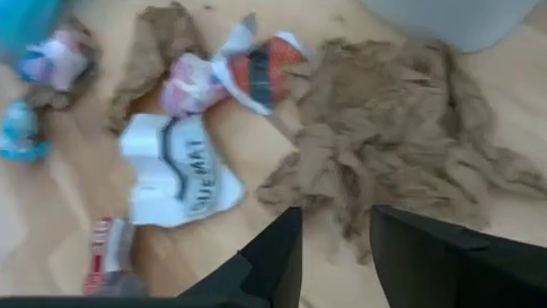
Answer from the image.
**the depth at the spot at pixel x=34, y=213? Roughly is fine. Tell me briefly.**
Somewhere near 0.35 metres.

**the depth at the big flattened brown paper @ x=413, y=137? Roughly is fine. Tell me briefly.**
Somewhere near 0.23 metres.

**the depth at the spot at pixel x=15, y=144? Roughly is fine. Tell me briefly.**
Somewhere near 0.36 metres.

**the depth at the spot at pixel x=478, y=87? Roughly is fine. Tell me briefly.**
Somewhere near 0.24 metres.

**the depth at the spot at pixel x=141, y=292? Roughly is fine. Tell me briefly.**
Somewhere near 0.28 metres.

